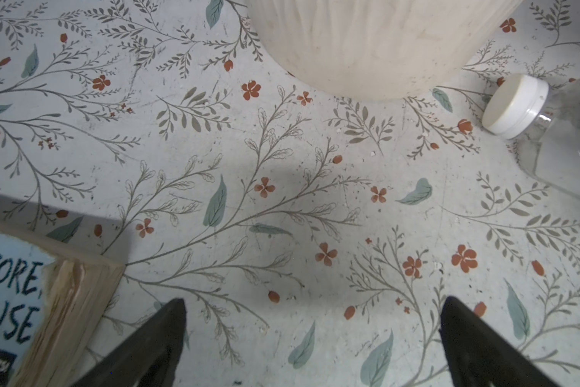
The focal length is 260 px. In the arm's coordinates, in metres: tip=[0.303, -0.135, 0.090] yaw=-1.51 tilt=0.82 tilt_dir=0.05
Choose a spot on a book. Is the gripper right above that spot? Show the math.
Book: at (29, 291)
Spot straight below the gripper: (310, 291)
Error right in the picture ≈ -0.153 m
Error up in the picture ≈ 0.003 m
Picture right, in the arm's axes = (cos(yaw), sin(yaw)) = (cos(-1.51), sin(-1.51)) = (0.061, -0.998)
Picture up, in the arm's axes = (-sin(yaw), cos(yaw)) = (0.998, 0.061)
Move = error right × picture right + error up × picture up = -0.153 × (0.061, -0.998) + 0.003 × (0.998, 0.061) = (-0.006, 0.153) m
New position = tip + move = (0.303, -0.135) + (-0.006, 0.153) = (0.297, 0.018) m
Distance to move = √((-0.006)² + 0.153²) = 0.153 m
Lined up (within 0.02 m)? 0.153 ≥ 0.02, so no
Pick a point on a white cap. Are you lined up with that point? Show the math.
White cap: at (519, 97)
Spot straight below the gripper: (310, 291)
Error right in the picture ≈ 0.133 m
Error up in the picture ≈ 0.107 m
Picture right, in the arm's axes = (cos(yaw), sin(yaw)) = (cos(-1.51), sin(-1.51)) = (0.061, -0.998)
Picture up, in the arm's axes = (-sin(yaw), cos(yaw)) = (0.998, 0.061)
Move = error right × picture right + error up × picture up = 0.133 × (0.061, -0.998) + 0.107 × (0.998, 0.061) = (0.115, -0.126) m
New position = tip + move = (0.303, -0.135) + (0.115, -0.126) = (0.418, -0.261) m
Distance to move = √(0.115² + (-0.126)²) = 0.171 m
Lined up (within 0.02 m)? 0.171 ≥ 0.02, so no
